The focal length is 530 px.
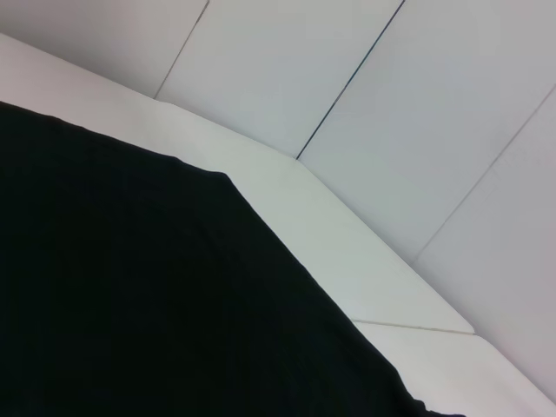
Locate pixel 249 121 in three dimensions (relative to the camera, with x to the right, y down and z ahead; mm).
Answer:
(-47, -190, 1110)

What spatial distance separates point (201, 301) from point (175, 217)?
5.42 inches

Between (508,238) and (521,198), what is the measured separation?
0.071 meters

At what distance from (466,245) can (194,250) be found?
602mm

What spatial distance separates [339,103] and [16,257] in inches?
36.36

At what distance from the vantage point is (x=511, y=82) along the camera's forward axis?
942 millimetres

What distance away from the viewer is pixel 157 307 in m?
0.419

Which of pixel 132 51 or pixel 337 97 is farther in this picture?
pixel 337 97

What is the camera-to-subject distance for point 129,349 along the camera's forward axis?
360 mm

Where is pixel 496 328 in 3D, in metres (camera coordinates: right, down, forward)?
(0.377, 0.197, 0.898)

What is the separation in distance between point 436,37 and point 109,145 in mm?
715

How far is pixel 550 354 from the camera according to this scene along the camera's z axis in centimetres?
83.3

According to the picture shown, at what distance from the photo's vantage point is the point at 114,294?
15.80 inches

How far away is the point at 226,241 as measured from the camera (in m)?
0.594

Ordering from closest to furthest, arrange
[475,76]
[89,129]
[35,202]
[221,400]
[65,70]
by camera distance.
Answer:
[221,400] < [35,202] < [89,129] < [65,70] < [475,76]

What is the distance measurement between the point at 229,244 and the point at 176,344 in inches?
8.32

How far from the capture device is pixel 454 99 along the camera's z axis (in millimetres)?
1008

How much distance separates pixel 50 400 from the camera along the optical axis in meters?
0.288

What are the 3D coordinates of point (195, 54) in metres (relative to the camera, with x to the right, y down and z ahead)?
(-0.138, -0.286, 0.963)

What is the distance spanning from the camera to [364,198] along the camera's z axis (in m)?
1.117

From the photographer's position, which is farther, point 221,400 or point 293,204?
point 293,204

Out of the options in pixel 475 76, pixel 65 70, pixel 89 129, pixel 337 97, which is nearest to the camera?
pixel 89 129

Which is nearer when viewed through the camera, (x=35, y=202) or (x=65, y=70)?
(x=35, y=202)
